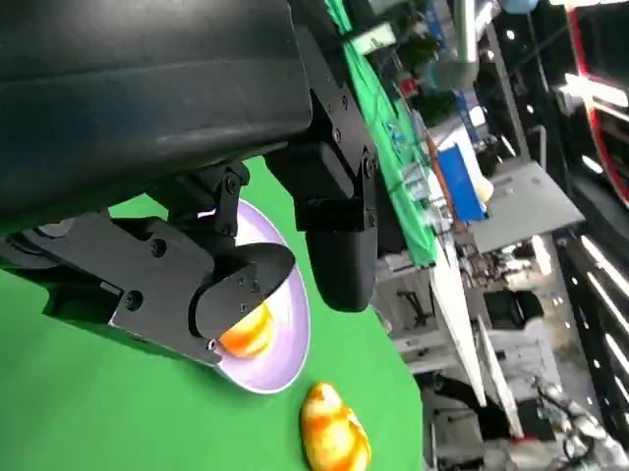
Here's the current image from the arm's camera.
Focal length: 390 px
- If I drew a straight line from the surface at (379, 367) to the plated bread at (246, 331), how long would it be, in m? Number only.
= 0.411
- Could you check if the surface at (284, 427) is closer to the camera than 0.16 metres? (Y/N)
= N
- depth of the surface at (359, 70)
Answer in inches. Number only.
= 40.1
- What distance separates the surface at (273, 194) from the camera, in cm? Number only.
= 53.2
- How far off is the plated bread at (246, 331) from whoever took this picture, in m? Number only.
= 0.332
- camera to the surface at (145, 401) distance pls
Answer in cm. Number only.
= 26.0
